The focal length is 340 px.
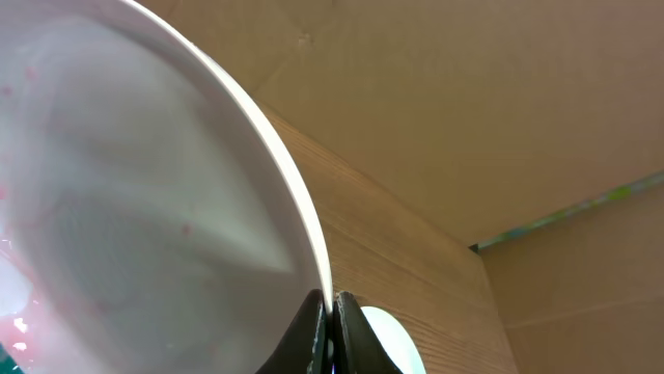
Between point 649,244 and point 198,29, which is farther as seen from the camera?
point 649,244

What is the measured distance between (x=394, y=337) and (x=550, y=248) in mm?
501

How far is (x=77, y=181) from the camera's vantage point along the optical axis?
0.144 meters

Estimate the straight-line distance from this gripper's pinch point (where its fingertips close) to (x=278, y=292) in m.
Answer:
0.032

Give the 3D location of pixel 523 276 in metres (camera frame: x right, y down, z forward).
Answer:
(0.440, 0.206, 0.757)

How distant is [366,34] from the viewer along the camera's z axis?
1.501ft

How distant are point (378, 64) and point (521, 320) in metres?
0.626

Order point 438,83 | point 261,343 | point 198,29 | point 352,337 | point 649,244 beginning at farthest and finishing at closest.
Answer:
1. point 649,244
2. point 438,83
3. point 198,29
4. point 261,343
5. point 352,337

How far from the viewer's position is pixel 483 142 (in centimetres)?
60.1

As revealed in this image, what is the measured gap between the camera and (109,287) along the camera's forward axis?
0.499 feet

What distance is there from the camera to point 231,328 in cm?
13.5

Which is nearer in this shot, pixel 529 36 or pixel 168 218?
pixel 168 218

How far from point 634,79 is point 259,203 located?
2.148 feet

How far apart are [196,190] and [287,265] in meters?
0.044

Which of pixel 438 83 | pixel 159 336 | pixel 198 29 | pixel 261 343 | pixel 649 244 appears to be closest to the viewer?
pixel 261 343

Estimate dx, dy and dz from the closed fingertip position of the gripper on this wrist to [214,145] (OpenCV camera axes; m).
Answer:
(-0.039, -0.048, 0.021)

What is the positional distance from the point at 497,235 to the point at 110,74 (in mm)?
862

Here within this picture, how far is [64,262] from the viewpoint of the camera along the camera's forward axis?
0.156 m

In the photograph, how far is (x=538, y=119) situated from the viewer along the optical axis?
1.856ft

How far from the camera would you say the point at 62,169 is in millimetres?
145

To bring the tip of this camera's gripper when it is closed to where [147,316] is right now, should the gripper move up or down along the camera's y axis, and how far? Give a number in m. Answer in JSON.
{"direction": "down", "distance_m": 0.023}

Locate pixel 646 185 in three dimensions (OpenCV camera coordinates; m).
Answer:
(0.635, -0.001, 0.666)

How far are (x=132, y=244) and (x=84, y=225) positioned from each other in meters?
0.027

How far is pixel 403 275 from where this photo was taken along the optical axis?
56.3 centimetres

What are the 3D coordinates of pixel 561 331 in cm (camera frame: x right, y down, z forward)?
(46.4, 29.1, 66.5)

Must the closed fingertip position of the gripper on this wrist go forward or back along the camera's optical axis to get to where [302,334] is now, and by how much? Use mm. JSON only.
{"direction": "back", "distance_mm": 27}
